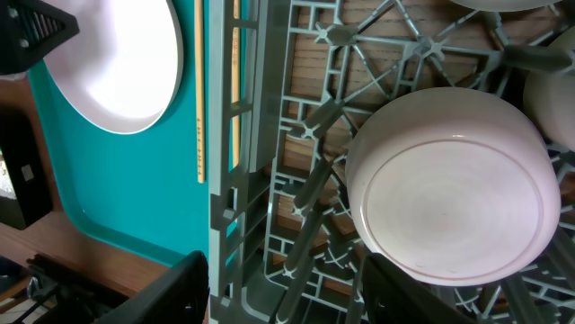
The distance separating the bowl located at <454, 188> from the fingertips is 98 mm.
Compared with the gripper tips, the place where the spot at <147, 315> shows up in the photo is lower.
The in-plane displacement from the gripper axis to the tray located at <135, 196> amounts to 197 mm left and 128 mm down.
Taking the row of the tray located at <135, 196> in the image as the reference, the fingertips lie below it.
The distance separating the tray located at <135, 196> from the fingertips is 344 mm.
